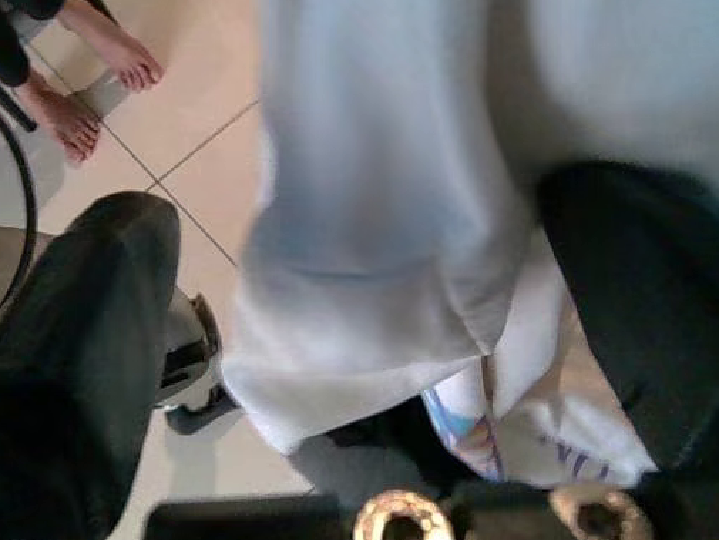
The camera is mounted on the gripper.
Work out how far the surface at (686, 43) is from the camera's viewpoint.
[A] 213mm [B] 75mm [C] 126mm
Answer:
[B]
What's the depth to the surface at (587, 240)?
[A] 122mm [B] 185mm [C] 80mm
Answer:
[C]
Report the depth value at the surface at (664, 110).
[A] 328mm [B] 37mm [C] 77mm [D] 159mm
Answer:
[C]
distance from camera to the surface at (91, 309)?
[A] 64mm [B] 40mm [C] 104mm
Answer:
[A]
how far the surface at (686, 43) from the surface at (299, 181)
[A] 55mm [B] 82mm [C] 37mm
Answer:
[A]
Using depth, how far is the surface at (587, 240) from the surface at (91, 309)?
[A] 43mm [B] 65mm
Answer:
[B]
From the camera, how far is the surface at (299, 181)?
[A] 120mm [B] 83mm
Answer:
[B]
